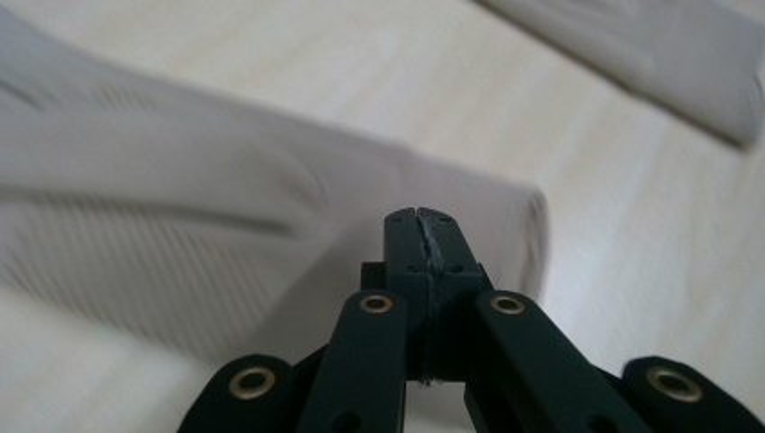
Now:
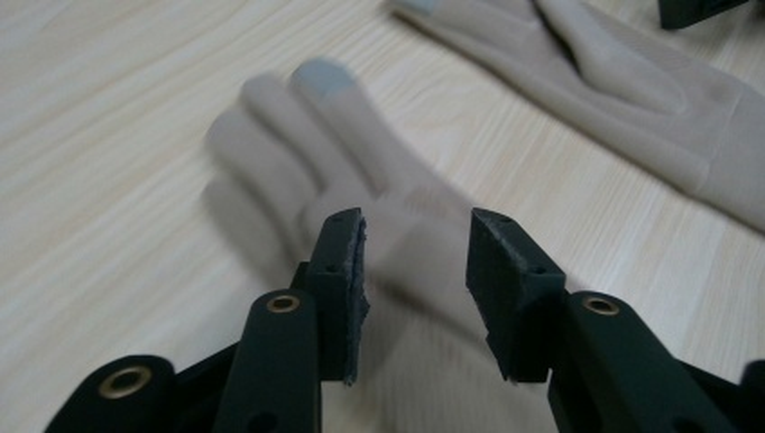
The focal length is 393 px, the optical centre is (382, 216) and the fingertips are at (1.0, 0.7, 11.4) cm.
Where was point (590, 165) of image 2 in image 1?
[533, 65]
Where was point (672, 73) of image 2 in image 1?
out of view
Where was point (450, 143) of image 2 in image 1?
[392, 45]
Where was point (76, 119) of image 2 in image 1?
out of view
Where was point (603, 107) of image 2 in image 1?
[549, 5]
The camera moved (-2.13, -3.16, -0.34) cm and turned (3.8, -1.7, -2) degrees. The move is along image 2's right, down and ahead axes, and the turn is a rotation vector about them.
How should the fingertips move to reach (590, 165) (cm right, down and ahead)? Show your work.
Same point in image 1: (533, 65)
Lens distortion: small
With the camera's turn undone = (533, 65) rotated by (-3.8, 1.7, 2) degrees = (548, 98)
Disparity in y = 98 - 165 = -67 px
Pixels from centre = 98 - 216 = -118 px
Depth = (focal length * move down - pixels from centre * move ahead) / disparity = (393 * (-3.16) - (-118) * (-0.34)) / (-67) = (-1241.88 - 40.12) / (-67) = -1282 / (-67) = 19.1 cm
Right of the camera = (x - centre x) * depth / focal length = (590 - 382) * 19.1 / 393 = 10.1 cm
Down from the camera = (y - centre y) * depth / focal length = (165 - 216) * 19.1 / 393 = -2.5 cm
Offset = (right, down, depth) - fingertips = (10.1, -2.5, 19.1) - (1.0, 0.7, 11.4) = (9.1, -3.2, 7.7) cm
Between the fingers? no
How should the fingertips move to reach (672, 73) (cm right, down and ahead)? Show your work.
Same point in image 1: out of view, so can't triangulate
Estimated depth ≈ 20.8 cm
Right of the camera ≈ 15.5 cm
Down from the camera ≈ -7.7 cm
Offset = (right, down, depth) - fingertips = (15.5, -7.7, 20.8) - (1.0, 0.7, 11.4) = (14.5, -8.4, 9.4) cm
Between the fingers? no
